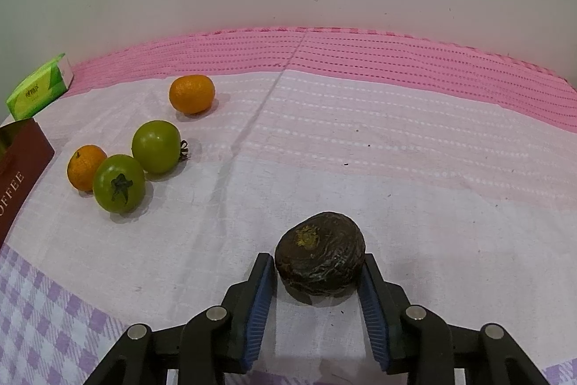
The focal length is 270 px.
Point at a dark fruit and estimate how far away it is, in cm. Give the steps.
Pixel: (319, 257)
Endpoints: (282, 279), (361, 234)
Size in the image = √((361 - 282)² + (279 - 234)²) = 91 px
Actual size ≈ 3.7 cm
Distance = focal length × actual size / size in the image = 270 × 3.7 / 91 = 11.0 cm
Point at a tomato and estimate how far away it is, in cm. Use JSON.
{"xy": [118, 181], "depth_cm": 12.8}
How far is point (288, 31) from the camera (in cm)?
33.2
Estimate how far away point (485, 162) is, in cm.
17.5
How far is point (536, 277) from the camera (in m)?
0.115
